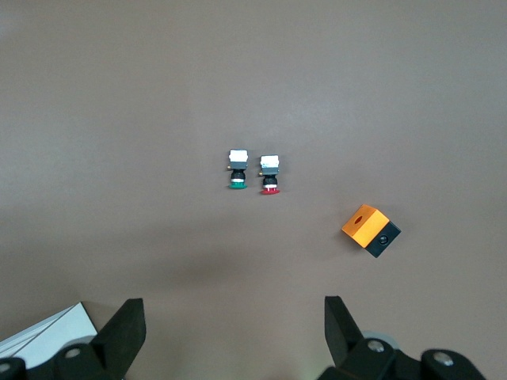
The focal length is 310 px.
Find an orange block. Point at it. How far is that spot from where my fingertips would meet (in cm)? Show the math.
Where the fingertips would meet: at (235, 302), depth ~ 16.4 cm
Orange block: at (363, 227), depth ~ 57.7 cm
Forward = object depth - fingertip depth = 57.7 - 16.4 = 41.3 cm
Right of the fingertips ~ 21.4 cm
Down from the fingertips ~ 0.9 cm
Total distance = sqrt(forward**2 + right**2 + down**2) = sqrt(41.3**2 + 21.4**2 + 0.9**2) = 46.5 cm
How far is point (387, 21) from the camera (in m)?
0.607
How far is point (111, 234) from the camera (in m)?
0.652
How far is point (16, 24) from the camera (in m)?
0.607
